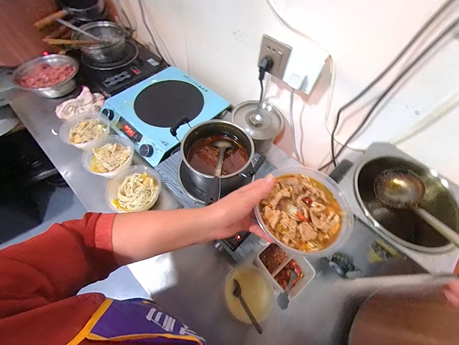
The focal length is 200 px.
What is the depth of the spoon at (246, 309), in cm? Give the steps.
Edge pixels: (233, 280), (261, 334)
True size across the line of sight ~ 14.0 cm
Apparent size = sqrt((261 - 233)**2 + (334 - 280)**2) = 61 px
Depth = focal length * true size / apparent size = 200 * 14.0 / 61 = 45.9 cm
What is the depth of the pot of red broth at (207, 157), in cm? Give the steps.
Edge pixels: (179, 180), (252, 140)
True size across the line of sight ~ 23.2 cm
Apparent size = sqrt((252 - 179)**2 + (180 - 140)**2) = 83 px
Depth = focal length * true size / apparent size = 200 * 23.2 / 83 = 55.9 cm
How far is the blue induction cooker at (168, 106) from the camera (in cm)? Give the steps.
Edge pixels: (136, 150), (211, 90)
True size across the line of sight ~ 36.3 cm
Apparent size = sqrt((211 - 136)**2 + (150 - 90)**2) = 96 px
Depth = focal length * true size / apparent size = 200 * 36.3 / 96 = 75.6 cm
